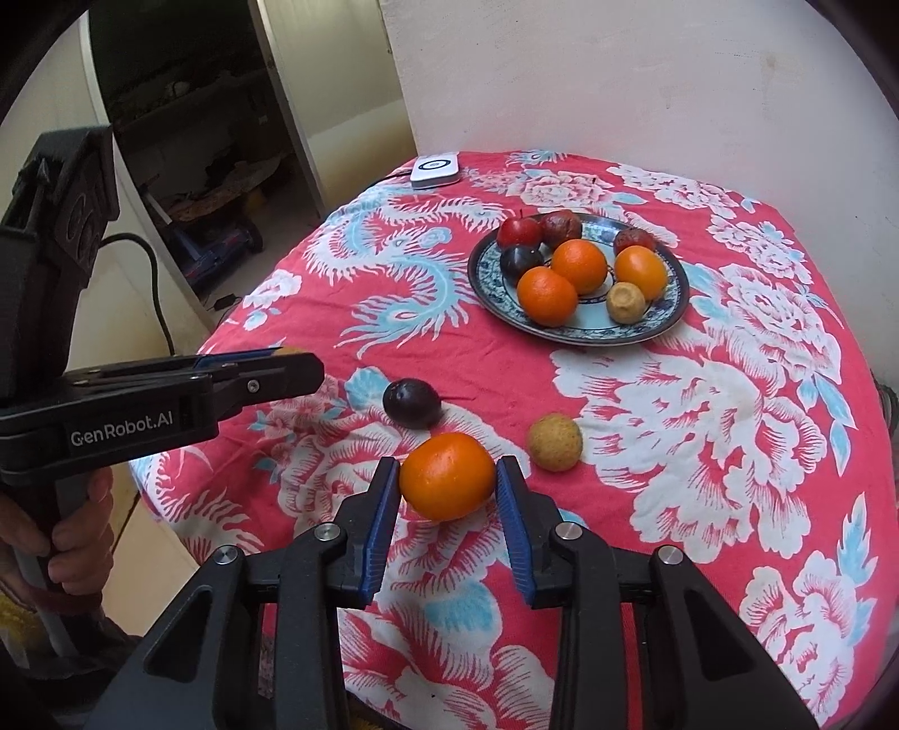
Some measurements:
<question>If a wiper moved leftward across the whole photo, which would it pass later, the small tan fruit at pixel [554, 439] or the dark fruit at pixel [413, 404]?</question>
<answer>The dark fruit</answer>
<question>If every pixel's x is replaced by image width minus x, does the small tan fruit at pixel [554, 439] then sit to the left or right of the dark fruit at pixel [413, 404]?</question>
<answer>Left</answer>
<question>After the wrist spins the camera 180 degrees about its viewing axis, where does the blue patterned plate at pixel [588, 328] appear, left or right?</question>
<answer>Left</answer>
